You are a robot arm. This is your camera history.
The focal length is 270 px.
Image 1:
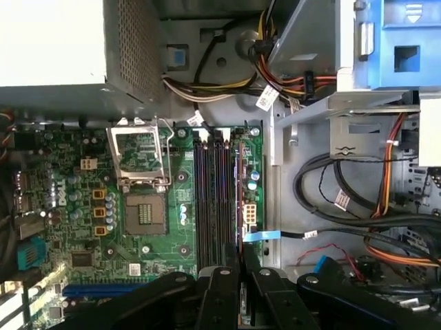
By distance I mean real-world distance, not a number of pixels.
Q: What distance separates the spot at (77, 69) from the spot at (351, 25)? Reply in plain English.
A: Straight-line distance, the spot at (77, 69) to the spot at (351, 25): 12.3 cm.
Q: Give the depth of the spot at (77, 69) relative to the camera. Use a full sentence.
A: The distance from the camera to the spot at (77, 69) is 12.4 cm.
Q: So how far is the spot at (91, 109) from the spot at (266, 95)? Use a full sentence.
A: Measured in 3D, the distance from the spot at (91, 109) to the spot at (266, 95) is 14.3 cm.
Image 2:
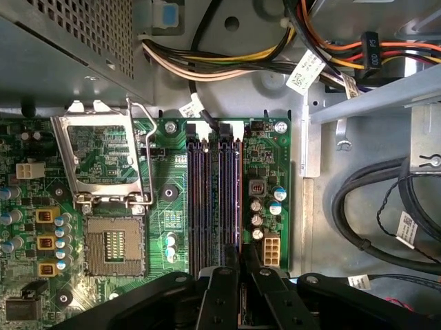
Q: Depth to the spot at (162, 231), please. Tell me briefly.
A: The spot at (162, 231) is at a depth of 18.3 cm.
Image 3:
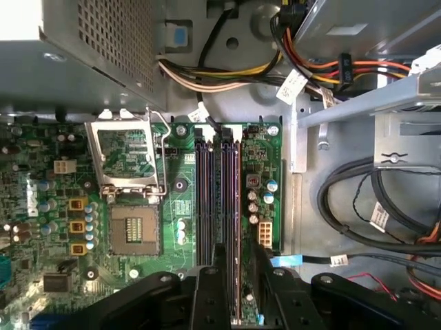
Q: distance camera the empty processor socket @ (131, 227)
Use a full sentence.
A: The empty processor socket @ (131, 227) lies at roughly 21.9 cm from the camera.
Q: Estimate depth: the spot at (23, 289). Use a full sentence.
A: From where the picture was taken, the spot at (23, 289) is about 22.5 cm away.
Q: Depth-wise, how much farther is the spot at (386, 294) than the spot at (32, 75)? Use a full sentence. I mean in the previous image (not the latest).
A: From the camera, the spot at (386, 294) is more distant than the spot at (32, 75) by 9.0 cm.
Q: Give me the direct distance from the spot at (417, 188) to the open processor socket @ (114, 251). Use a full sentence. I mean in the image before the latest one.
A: The segment joining the spot at (417, 188) and the open processor socket @ (114, 251) has a length of 21.4 cm.
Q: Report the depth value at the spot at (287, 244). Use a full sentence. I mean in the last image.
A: From the lens, the spot at (287, 244) is about 22.9 cm away.
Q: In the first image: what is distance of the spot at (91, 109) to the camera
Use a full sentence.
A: The picture puts the spot at (91, 109) at a depth of 19.9 cm.
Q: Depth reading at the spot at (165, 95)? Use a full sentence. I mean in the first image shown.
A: In camera coordinates, the spot at (165, 95) has a depth of 25.4 cm.
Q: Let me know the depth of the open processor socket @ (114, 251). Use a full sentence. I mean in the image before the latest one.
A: Looking through the camera, the open processor socket @ (114, 251) is about 18.4 cm away.
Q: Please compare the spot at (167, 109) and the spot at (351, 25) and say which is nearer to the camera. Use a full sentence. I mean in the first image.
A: Looking at the spot at (167, 109) and the spot at (351, 25), what sits nearer the lens is the spot at (351, 25).
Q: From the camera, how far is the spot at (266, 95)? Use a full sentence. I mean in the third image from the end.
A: From the look of it, the spot at (266, 95) is 24.0 cm from the camera.
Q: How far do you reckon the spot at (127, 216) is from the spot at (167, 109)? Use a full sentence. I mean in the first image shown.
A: The spot at (167, 109) lies at a distance from the spot at (127, 216) of about 11.3 cm.
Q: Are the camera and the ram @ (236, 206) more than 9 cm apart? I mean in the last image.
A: Yep.
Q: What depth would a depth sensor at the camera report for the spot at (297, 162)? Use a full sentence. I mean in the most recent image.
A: The spot at (297, 162) has a depth from the camera of 21.8 cm.
